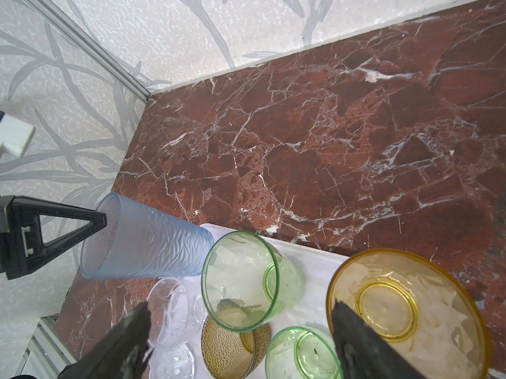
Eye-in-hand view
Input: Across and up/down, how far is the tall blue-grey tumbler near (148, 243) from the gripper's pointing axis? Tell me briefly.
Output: Move 9.8 centimeters to the left and 6.2 centimeters down.
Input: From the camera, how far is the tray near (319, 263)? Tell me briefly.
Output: The tray near (319, 263) sits about 29.7 centimeters away.
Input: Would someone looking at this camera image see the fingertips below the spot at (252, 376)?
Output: No.
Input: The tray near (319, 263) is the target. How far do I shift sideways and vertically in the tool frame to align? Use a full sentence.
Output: It's 11.0 centimeters to the right and 13.0 centimeters down in the gripper's frame.
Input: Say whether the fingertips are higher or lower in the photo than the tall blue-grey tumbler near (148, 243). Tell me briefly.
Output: In the photo, the fingertips appear lower than the tall blue-grey tumbler near (148, 243).
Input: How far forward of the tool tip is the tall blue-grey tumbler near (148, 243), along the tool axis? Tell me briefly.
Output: Looks like 11.8 centimeters.
